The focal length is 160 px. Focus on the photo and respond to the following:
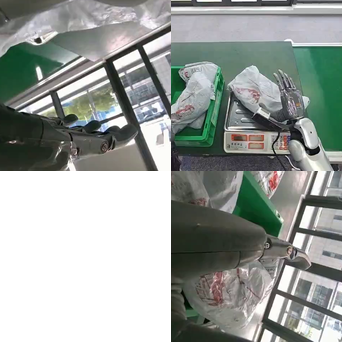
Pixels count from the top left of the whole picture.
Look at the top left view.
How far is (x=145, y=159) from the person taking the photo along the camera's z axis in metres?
2.464

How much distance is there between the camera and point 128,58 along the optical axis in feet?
8.702

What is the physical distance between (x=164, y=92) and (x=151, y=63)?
0.508 metres

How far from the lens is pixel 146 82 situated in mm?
2522

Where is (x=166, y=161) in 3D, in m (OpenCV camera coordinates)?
(1.251, 1.168, 2.353)

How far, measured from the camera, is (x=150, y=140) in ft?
8.131

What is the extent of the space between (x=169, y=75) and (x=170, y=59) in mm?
233

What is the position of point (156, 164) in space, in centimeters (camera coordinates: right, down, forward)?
(111.5, 124.2, 241.9)

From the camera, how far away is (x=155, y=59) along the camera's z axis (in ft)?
8.014

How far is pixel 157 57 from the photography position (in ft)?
7.948

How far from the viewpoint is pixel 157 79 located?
2421 millimetres

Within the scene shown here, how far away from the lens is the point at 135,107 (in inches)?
102.69

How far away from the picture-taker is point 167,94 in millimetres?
2363

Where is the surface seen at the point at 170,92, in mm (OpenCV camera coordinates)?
(1293, 114, 2338)
